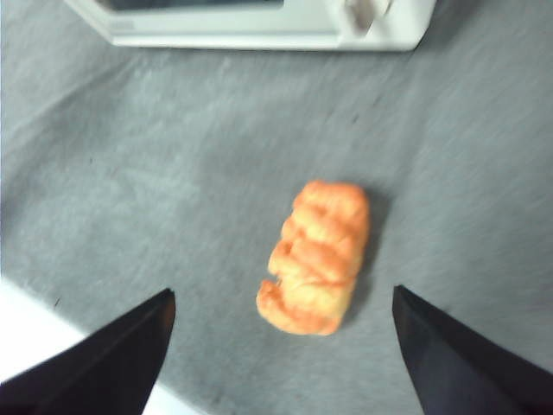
Query: Is the bread leftward or rightward of the gripper?
Result: right
Query: Would the hand remain short of the bread following a 30 cm forward move along its axis?
Result: no
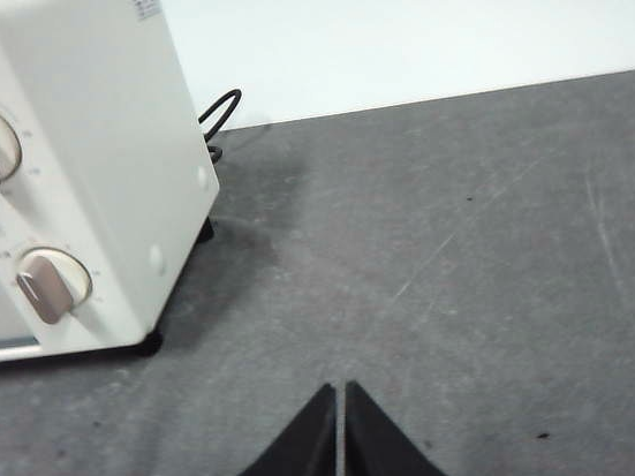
Query: Is the oven at [75, 173] leftward or rightward of the gripper?
Result: left
Query: Would the hand remain short of the oven at [75, 173] following a 5.8 cm forward move along its axis?
Result: yes
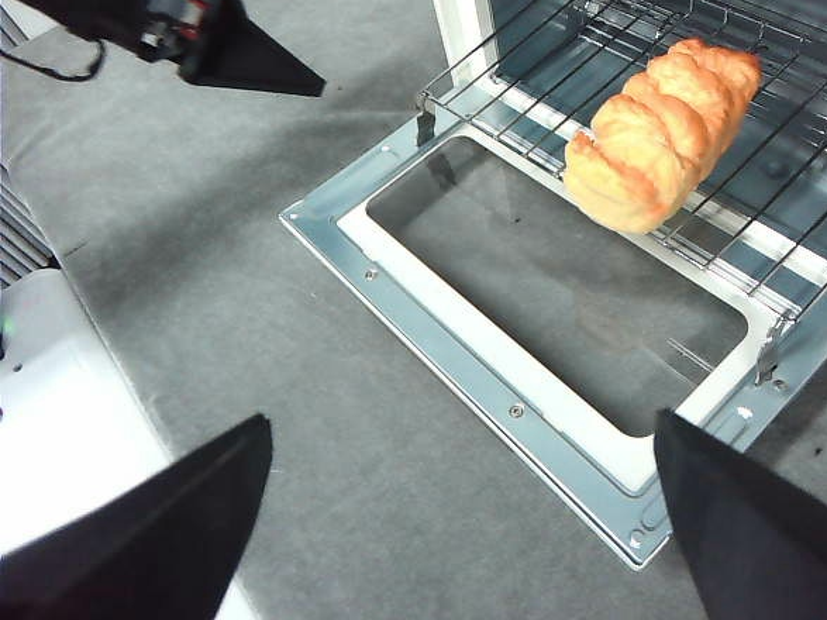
Query: Is the white base block at [57, 410] leftward or rightward of the gripper?
Result: left
Query: Would the hand remain short of the white base block at [57, 410] following a 20 cm forward move along its axis?
Result: yes
